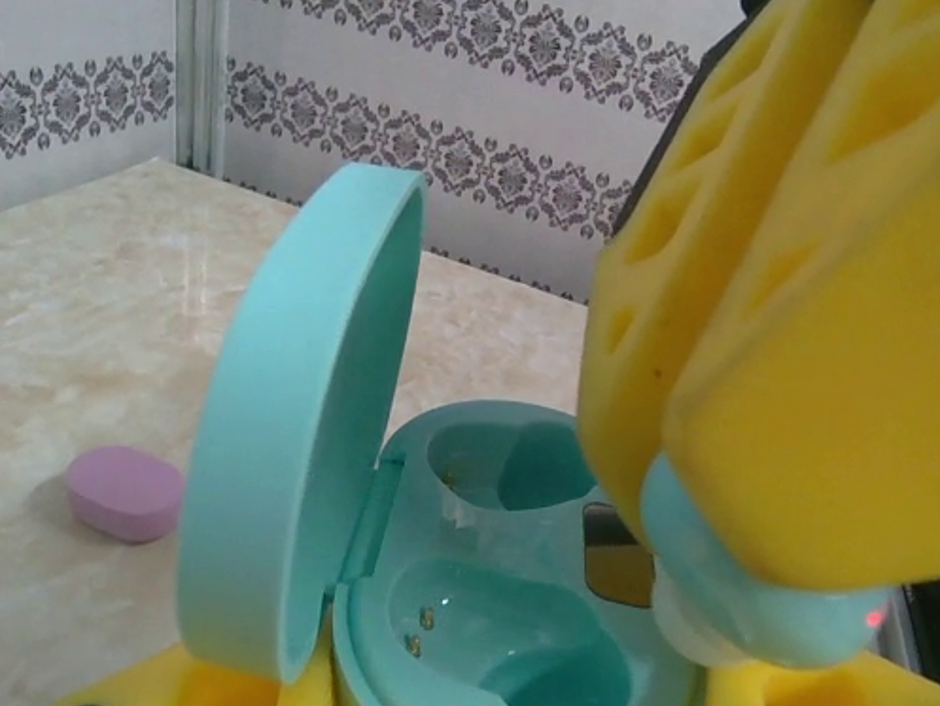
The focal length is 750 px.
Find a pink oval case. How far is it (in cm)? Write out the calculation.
Position in the image: (125, 494)
Endpoints: (114, 536), (131, 447)
Apparent span = sqrt((131 - 114)**2 + (536 - 447)**2) = 91 px
Physical span ~ 4.8 cm
Distance = focal length * physical span / apparent span = 750 * 4.8 / 91 = 39.6 cm
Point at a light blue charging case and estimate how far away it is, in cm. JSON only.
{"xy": [526, 661], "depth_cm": 7.6}
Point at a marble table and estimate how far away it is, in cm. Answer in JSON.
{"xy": [34, 337], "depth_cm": 48.6}
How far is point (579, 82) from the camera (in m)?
0.70
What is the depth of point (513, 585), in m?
0.08
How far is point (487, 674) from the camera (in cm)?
7.4
